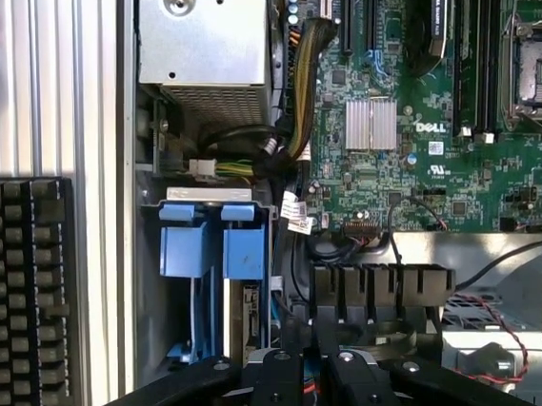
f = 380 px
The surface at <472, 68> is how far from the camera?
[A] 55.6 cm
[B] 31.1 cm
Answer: B
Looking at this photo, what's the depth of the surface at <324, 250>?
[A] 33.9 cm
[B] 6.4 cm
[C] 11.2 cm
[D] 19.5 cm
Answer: A
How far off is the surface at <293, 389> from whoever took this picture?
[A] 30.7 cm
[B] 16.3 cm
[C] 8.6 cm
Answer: C
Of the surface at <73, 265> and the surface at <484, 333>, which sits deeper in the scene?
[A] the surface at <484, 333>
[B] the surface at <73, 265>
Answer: B
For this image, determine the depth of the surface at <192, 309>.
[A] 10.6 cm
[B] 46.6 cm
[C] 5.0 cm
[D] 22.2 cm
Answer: D
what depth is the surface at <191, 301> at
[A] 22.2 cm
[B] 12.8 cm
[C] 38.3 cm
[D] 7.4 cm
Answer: A
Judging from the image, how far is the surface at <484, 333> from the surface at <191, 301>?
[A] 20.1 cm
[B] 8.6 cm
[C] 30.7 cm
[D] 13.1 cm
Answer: A
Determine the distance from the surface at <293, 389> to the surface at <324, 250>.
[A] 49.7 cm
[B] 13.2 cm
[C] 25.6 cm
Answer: C
